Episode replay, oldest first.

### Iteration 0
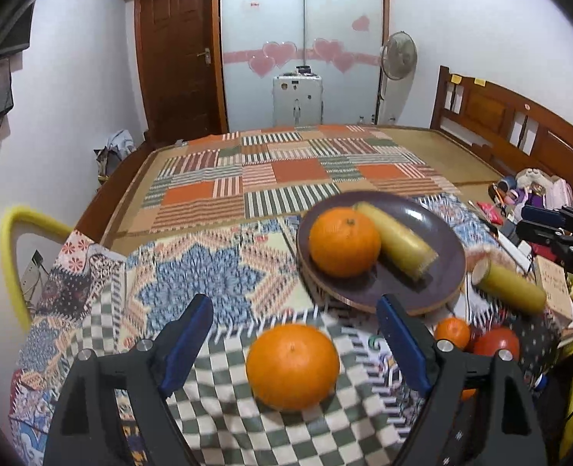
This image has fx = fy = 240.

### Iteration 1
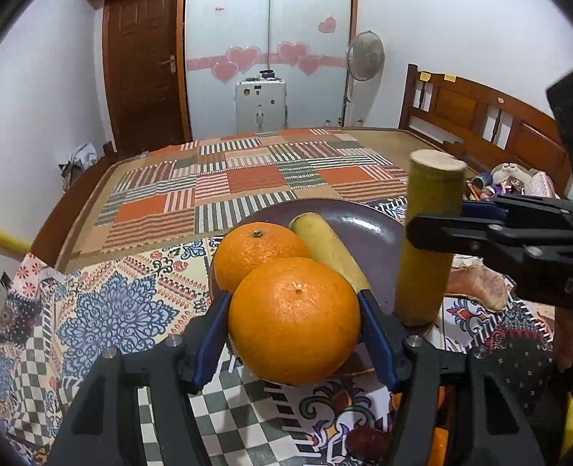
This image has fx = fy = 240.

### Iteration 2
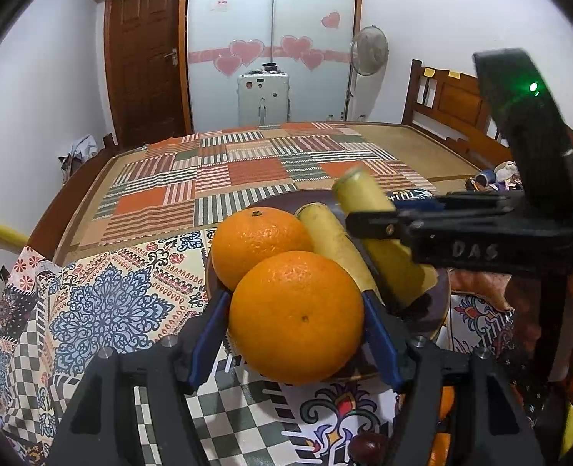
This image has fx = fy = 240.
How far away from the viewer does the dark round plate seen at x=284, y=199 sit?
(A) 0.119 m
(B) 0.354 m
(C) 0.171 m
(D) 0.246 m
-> D
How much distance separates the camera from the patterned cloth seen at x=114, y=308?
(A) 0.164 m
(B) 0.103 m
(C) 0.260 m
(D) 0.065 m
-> A
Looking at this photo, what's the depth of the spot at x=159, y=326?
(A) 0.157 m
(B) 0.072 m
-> A
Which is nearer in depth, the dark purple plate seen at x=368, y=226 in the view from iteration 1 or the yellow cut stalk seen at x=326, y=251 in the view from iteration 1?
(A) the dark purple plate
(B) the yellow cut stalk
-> B
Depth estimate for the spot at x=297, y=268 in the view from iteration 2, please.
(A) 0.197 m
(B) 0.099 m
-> B
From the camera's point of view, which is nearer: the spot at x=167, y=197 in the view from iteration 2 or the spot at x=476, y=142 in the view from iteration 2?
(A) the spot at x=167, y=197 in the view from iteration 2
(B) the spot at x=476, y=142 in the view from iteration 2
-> A
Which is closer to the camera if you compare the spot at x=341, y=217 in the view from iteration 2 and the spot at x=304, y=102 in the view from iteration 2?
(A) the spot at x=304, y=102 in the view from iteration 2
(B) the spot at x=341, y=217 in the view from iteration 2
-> B
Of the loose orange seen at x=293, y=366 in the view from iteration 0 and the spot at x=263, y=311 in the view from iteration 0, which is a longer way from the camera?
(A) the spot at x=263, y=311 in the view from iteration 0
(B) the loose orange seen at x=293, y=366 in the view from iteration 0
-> A
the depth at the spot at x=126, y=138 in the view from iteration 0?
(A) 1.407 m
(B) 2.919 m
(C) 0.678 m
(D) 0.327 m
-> A
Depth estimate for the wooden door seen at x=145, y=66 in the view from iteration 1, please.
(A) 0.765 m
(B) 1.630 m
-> B
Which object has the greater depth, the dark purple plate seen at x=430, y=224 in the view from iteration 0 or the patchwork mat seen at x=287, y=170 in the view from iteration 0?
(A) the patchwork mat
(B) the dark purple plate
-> A
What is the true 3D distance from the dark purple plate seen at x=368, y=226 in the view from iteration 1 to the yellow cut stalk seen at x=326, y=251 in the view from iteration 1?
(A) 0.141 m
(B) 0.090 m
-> B
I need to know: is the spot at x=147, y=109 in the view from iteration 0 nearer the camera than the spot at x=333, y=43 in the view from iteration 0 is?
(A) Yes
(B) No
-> B
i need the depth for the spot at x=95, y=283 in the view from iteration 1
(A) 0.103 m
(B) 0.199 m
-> B
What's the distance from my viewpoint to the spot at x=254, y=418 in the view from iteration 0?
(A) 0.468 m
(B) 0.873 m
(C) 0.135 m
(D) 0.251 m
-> C
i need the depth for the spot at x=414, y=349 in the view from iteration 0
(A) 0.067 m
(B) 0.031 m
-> A
